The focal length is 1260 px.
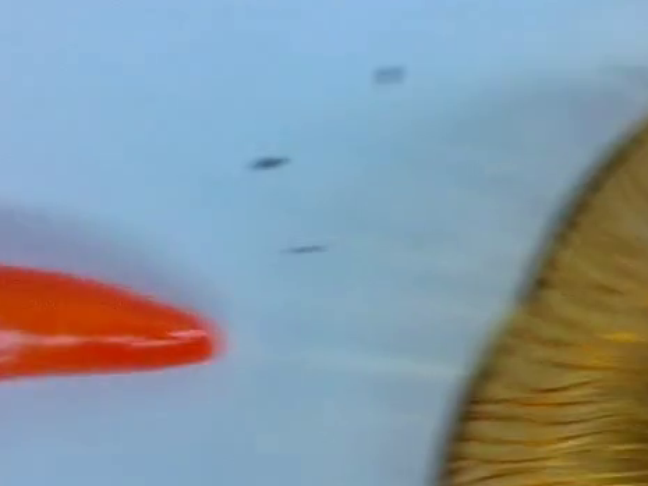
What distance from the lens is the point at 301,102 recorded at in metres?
0.29

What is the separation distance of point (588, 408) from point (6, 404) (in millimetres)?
127

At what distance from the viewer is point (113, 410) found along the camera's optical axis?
27.7cm

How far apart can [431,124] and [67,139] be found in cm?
8.2

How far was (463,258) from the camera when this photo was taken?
0.932 feet

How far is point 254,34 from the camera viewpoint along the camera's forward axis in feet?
0.94

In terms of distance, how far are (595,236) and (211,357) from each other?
0.288 feet

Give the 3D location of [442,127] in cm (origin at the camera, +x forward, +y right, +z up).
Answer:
(28.7, 2.7, 2.6)

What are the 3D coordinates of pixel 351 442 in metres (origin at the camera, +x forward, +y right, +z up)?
(0.278, 0.006, -0.044)

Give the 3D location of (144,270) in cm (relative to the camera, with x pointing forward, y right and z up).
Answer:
(28.0, -4.0, -0.6)

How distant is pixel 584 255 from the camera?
268 mm

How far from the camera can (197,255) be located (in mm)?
281

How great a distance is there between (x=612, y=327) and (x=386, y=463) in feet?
0.19

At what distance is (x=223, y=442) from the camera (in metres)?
0.28

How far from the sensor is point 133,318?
0.27m

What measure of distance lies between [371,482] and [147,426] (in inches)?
2.02

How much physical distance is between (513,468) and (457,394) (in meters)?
0.02

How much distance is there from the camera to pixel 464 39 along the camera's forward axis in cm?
29.0
